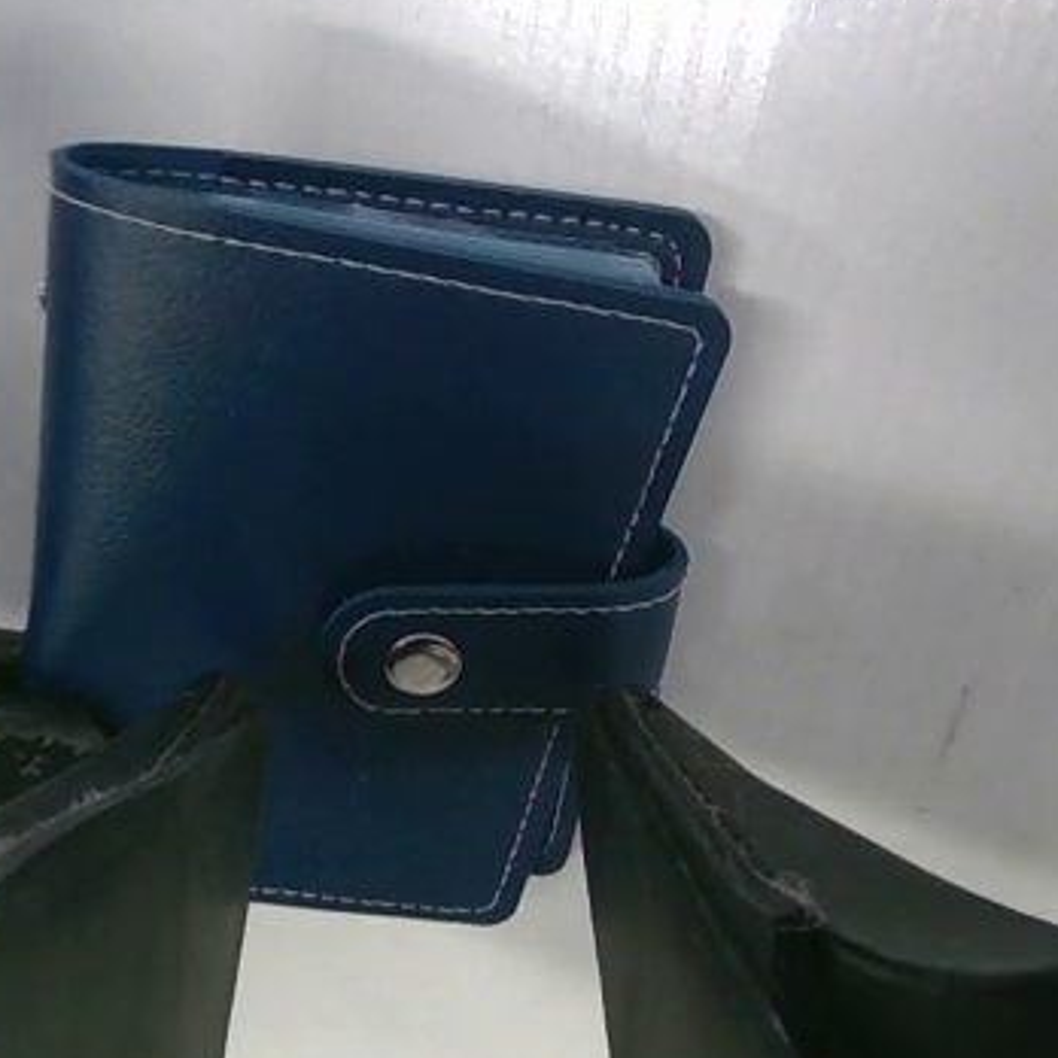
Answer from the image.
Would a ruler show the blue cover at [366, 411] as wider than 10 centimeters? Yes or no? -> No
How far from the camera would you say the blue cover at [366, 411] is in cm? No need to be exact. -> 14 centimeters
